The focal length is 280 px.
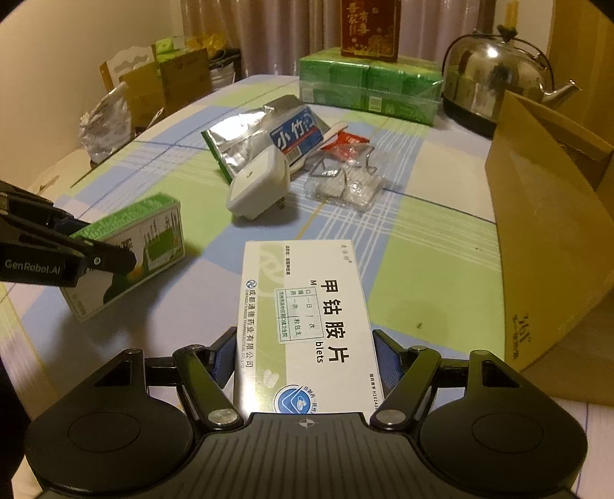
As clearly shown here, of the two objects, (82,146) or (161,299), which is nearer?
(161,299)

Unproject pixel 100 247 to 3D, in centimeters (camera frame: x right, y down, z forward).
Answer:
(-12.9, -1.2, 14.7)

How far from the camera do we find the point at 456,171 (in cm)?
34.4

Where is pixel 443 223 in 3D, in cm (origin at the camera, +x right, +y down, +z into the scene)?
(14.3, -4.4, 27.4)

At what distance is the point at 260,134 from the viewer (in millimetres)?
294

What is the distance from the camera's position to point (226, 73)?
1.29 m

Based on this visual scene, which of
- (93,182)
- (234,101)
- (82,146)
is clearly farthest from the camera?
(82,146)

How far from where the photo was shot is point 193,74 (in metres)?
1.08

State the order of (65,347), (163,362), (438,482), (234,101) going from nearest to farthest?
(438,482)
(163,362)
(65,347)
(234,101)

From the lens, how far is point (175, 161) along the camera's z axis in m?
0.38

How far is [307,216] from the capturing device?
0.28 m

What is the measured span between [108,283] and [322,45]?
1.57 meters

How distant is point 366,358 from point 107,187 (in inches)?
16.43

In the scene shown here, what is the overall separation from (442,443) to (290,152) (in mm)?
317

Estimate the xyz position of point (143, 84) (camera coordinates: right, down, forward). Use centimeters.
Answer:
(-71.0, -78.9, 92.0)

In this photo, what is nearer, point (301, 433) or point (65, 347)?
point (301, 433)

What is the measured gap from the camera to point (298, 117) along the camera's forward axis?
0.31 m

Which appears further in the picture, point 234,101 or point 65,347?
point 234,101

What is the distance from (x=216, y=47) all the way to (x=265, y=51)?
290mm

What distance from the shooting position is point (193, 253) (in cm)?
24.8

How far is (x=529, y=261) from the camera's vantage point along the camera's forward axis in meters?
0.17

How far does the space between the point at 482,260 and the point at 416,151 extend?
0.21 metres

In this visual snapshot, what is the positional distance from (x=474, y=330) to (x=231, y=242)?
221mm
